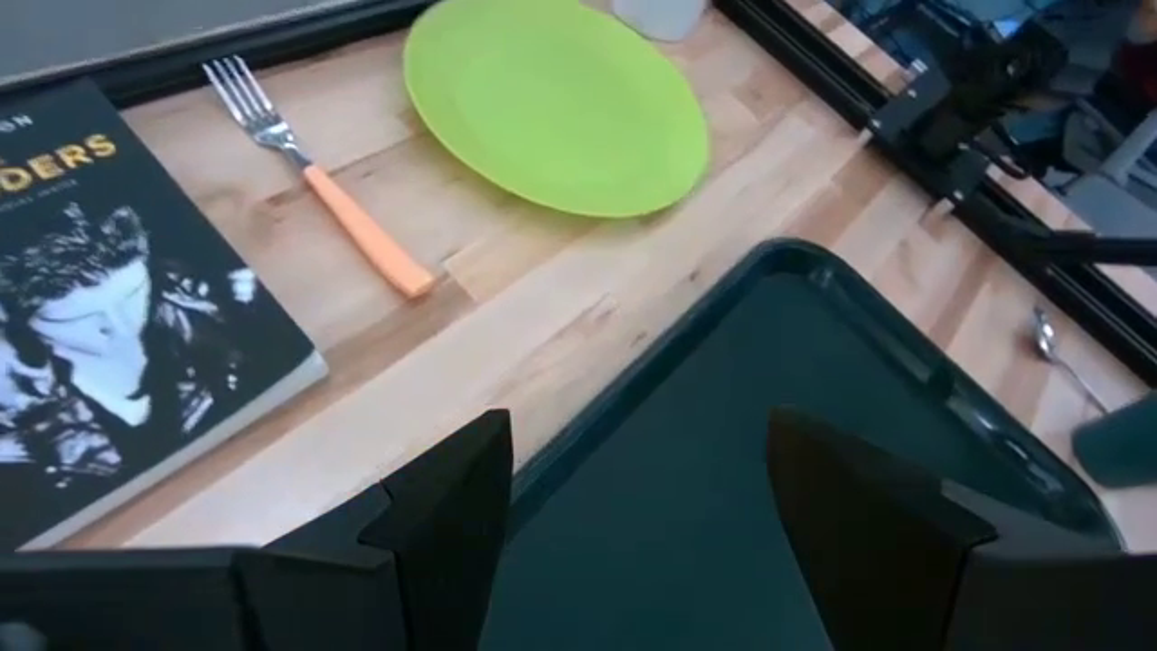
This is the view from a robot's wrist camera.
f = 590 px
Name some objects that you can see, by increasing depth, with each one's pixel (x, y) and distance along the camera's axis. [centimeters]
1. black book: [136, 340]; 27.9 cm
2. dark green tray: [651, 521]; 33.9 cm
3. fork with orange handle: [230, 76]; 38.4 cm
4. lime green plate: [557, 103]; 48.7 cm
5. metal spoon: [1044, 333]; 55.6 cm

